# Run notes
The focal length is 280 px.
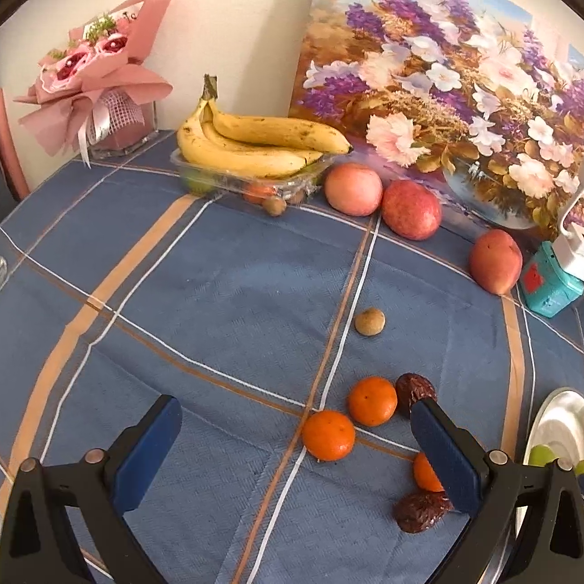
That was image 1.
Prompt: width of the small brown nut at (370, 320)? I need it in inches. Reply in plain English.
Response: It measures about 1.2 inches.

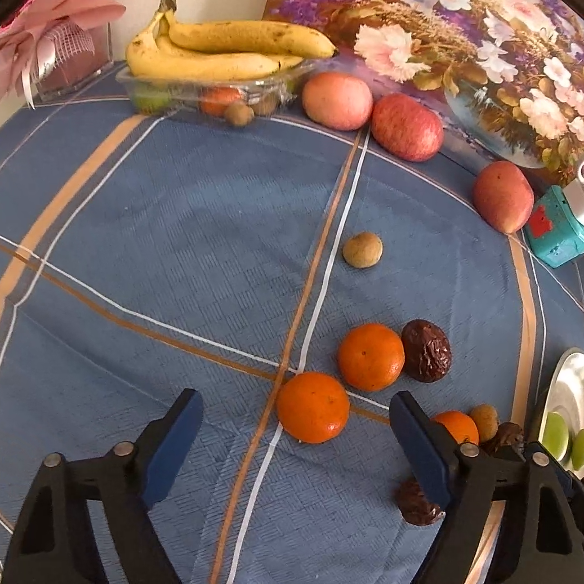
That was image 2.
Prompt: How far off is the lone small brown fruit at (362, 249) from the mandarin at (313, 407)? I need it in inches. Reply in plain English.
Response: They're about 4.1 inches apart.

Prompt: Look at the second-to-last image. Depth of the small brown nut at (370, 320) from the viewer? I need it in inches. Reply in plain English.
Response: Approximately 9.0 inches.

